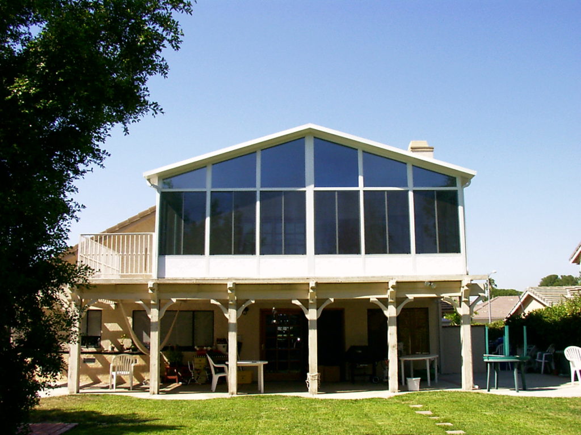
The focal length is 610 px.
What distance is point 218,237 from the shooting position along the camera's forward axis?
1462 centimetres

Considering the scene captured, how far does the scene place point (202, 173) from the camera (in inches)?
586

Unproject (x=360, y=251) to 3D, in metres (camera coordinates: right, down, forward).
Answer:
(1.66, 0.80, 14.57)

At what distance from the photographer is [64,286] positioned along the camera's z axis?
48.0ft

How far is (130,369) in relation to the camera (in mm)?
15188

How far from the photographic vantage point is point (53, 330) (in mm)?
8883

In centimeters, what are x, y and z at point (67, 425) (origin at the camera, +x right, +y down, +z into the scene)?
(-367, 343, 1011)

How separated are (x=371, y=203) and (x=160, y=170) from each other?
510cm

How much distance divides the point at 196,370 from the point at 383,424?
7710 mm

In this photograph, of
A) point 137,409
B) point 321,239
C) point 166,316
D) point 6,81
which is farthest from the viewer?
point 166,316

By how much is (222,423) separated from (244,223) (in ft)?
18.4

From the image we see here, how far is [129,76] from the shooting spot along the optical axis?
31.9 ft

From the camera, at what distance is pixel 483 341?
1931cm

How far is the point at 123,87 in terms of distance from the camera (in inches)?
378

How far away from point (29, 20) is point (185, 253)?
679 centimetres

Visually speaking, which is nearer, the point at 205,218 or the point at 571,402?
the point at 571,402

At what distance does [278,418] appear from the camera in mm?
10672

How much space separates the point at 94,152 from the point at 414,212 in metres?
7.99

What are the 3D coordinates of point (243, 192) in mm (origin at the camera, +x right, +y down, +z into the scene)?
(-1140, -607, 14758)

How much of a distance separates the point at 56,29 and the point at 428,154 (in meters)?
11.2

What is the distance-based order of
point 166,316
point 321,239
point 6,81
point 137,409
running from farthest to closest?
1. point 166,316
2. point 321,239
3. point 137,409
4. point 6,81

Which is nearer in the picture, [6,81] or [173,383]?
[6,81]

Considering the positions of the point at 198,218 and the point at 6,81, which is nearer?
the point at 6,81
